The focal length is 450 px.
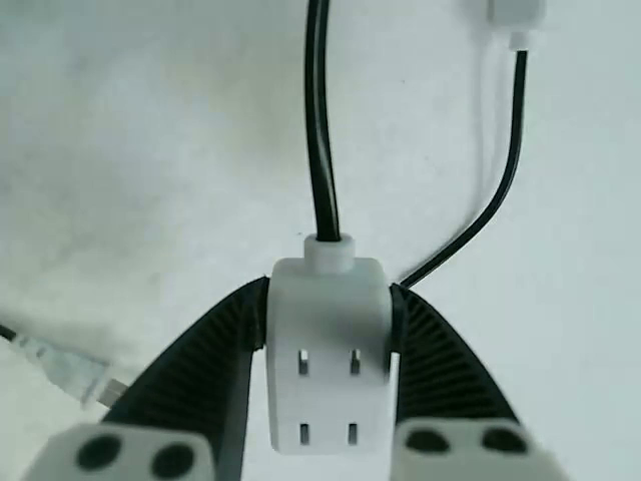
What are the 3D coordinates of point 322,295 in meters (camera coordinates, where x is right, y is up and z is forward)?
(-0.002, -0.014, 0.115)

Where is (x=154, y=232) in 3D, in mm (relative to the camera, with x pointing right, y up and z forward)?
(-72, 3, 186)

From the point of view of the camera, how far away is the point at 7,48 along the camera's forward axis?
151mm

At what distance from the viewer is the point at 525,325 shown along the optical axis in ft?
0.910

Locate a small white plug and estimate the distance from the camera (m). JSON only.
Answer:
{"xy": [516, 15], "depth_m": 0.187}

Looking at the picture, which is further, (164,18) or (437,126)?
(437,126)

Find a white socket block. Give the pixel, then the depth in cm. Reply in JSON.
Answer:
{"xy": [329, 351], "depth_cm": 11.7}

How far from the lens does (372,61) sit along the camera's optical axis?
194 millimetres

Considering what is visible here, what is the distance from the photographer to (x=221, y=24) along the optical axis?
171mm

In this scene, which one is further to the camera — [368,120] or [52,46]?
[368,120]

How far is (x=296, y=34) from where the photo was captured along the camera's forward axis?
181 mm

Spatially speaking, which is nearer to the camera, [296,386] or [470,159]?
[296,386]

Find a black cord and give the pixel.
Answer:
[321, 121]

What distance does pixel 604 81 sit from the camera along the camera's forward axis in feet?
0.783

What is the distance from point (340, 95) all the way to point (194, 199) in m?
0.076

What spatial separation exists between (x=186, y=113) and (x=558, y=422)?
314 mm

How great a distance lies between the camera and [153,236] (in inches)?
7.34

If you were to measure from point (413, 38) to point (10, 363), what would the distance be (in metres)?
0.217

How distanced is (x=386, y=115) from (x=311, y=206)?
0.174 feet

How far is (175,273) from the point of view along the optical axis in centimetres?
19.4
